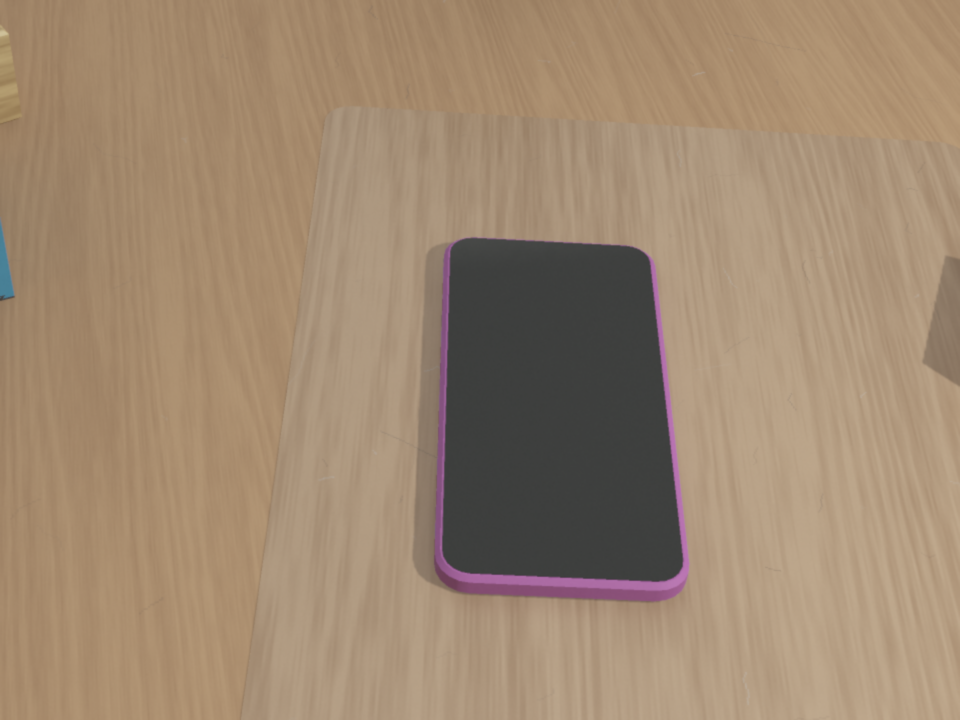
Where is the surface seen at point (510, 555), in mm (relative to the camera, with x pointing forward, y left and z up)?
(467, -9, -57)

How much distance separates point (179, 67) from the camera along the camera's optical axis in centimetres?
64.8

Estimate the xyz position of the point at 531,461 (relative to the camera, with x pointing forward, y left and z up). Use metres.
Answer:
(0.494, -0.016, -0.031)

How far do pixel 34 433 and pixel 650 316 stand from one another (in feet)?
0.672

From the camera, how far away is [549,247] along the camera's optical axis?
0.568 m

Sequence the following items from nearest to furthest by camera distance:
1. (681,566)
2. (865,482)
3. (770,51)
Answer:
(681,566)
(865,482)
(770,51)

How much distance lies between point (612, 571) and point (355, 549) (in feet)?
0.249

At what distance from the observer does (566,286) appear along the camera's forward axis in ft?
1.817

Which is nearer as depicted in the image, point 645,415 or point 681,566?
point 681,566

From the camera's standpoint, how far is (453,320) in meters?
0.538

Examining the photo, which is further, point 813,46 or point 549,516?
point 813,46

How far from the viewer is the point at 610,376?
20.60 inches

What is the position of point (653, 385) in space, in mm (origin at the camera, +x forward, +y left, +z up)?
(521, -56, -8)

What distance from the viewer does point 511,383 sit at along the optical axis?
1.699 feet

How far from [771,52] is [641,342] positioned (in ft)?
0.676

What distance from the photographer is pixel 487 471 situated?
0.490 meters

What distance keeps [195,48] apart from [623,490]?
28.7 cm

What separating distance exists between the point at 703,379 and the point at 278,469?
0.145 m

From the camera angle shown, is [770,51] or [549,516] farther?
[770,51]

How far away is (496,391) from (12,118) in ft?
0.760

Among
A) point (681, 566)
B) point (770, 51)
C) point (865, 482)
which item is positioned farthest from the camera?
point (770, 51)

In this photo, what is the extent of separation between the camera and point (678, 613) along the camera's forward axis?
0.466 metres

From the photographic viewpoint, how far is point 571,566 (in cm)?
46.5
